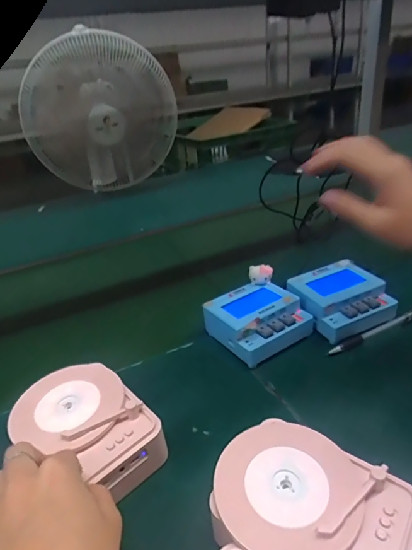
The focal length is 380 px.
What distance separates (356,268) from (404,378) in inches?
6.14

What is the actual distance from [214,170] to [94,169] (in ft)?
1.620

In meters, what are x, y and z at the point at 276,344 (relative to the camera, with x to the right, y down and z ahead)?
(0.082, 0.080, 0.441)

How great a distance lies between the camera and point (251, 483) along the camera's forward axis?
0.900 feet

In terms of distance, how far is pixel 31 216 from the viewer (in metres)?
1.115

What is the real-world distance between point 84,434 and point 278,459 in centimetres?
16.1

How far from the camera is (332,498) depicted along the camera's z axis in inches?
10.23

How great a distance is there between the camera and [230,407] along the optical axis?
0.401 metres

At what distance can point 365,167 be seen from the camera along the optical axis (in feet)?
1.083

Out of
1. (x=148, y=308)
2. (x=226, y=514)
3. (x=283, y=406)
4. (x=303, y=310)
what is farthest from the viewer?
(x=148, y=308)

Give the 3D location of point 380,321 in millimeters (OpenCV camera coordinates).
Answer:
(215, 58, 471)

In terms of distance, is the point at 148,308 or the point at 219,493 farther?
the point at 148,308

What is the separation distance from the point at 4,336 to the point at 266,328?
36.1 centimetres

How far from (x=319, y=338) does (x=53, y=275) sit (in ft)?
1.877

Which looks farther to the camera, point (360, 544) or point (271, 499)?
point (271, 499)

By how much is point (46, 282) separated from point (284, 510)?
68.5cm

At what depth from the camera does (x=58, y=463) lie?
236 millimetres

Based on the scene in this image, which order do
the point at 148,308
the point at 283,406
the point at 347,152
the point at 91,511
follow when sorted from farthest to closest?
1. the point at 148,308
2. the point at 283,406
3. the point at 347,152
4. the point at 91,511

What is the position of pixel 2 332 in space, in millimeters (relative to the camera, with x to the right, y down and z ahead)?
(-287, 81, 538)

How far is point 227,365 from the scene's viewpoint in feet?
1.492

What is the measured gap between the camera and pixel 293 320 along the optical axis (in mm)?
455

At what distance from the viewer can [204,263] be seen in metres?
0.673

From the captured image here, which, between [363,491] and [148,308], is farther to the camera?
[148,308]
